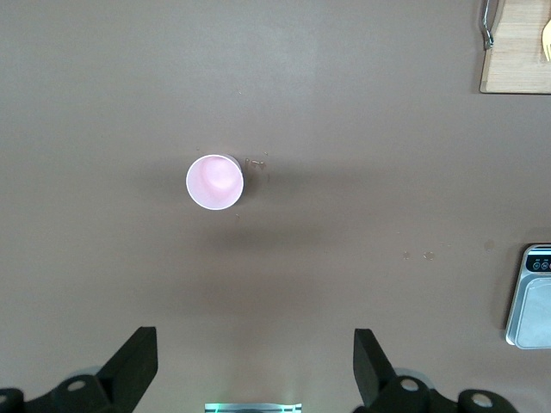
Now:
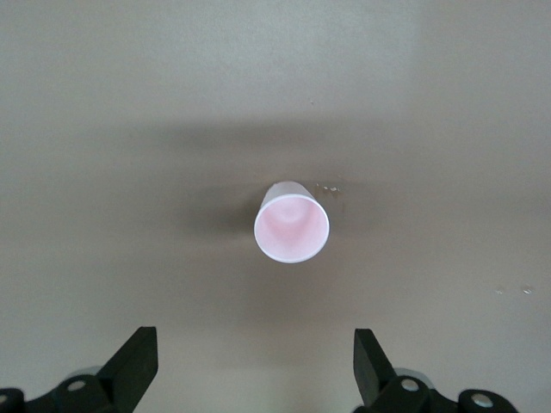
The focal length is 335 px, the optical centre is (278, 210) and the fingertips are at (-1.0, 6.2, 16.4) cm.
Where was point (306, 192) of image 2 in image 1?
[231, 158]
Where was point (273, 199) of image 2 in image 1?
[201, 157]
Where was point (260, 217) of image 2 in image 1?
[190, 171]
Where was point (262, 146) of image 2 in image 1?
[202, 126]
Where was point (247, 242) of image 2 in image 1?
[191, 203]
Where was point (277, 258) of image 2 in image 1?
[205, 206]
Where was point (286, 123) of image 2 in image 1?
[221, 108]
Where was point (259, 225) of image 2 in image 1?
[191, 180]
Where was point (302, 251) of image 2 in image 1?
[224, 202]
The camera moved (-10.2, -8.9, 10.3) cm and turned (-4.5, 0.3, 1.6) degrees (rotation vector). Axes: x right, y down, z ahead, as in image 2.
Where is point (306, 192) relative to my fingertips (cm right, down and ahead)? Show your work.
Same point in image 1: (231, 158)
Lens distortion: small
Corrected for the turn = (231, 158) rotated by (4.5, -0.3, -1.6) degrees = (227, 132)
Parallax in x = 227 - 306 = -79 px
Pixels from centre = 227 - 278 = -51 px
Depth = (focal length · move right - pixels from centre · move ahead) / parallax = (335 · (-10.2) - (-51) · 10.3) / (-79) = (-3417 - (-525.3)) / (-79) = -2891.7 / (-79) = 36.6 cm
Right of the camera = (x - centre x) · depth / focal length = (306 - 278) · 36.6 / 335 = 3.1 cm
Down from the camera = (y - centre y) · depth / focal length = (192 - 210) · 36.6 / 335 = -2.0 cm
From the fingertips = (right, down, depth) - fingertips = (3.1, -2.0, 36.6) - (-1.0, 6.2, 16.4) = (4.1, -8.2, 20.2) cm
Between the fingers? no
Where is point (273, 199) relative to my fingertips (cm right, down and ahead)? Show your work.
Same point in image 1: (201, 157)
Lens distortion: small
Corrected for the turn = (201, 157) rotated by (4.5, -0.3, -1.6) degrees = (196, 132)
Parallax in x = 196 - 273 = -77 px
Pixels from centre = 196 - 278 = -82 px
Depth = (focal length · move right - pixels from centre · move ahead) / parallax = (335 · (-10.2) - (-82) · 10.3) / (-77) = (-3417 - (-844.6)) / (-77) = -2572.4 / (-77) = 33.4 cm
Right of the camera = (x - centre x) · depth / focal length = (273 - 278) · 33.4 / 335 = -0.5 cm
Down from the camera = (y - centre y) · depth / focal length = (199 - 210) · 33.4 / 335 = -1.1 cm
From the fingertips = (right, down, depth) - fingertips = (-0.5, -1.1, 33.4) - (-1.0, 6.2, 16.4) = (0.5, -7.3, 17.0) cm
Between the fingers? no
